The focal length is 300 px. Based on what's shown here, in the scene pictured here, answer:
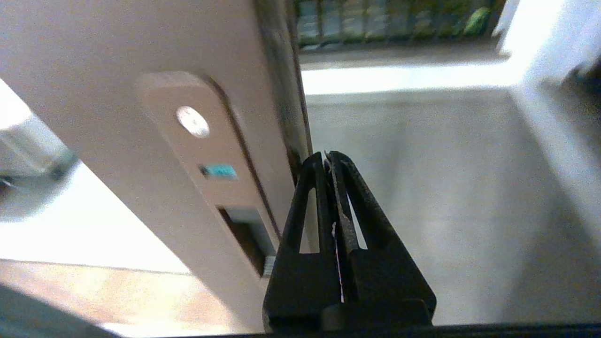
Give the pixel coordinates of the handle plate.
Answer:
(201, 154)

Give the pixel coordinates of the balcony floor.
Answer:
(422, 188)

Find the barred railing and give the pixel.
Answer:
(399, 19)

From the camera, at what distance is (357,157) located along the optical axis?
1504 mm

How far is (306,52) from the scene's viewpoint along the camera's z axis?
1.841m

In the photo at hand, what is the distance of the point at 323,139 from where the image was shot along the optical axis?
1.649 m
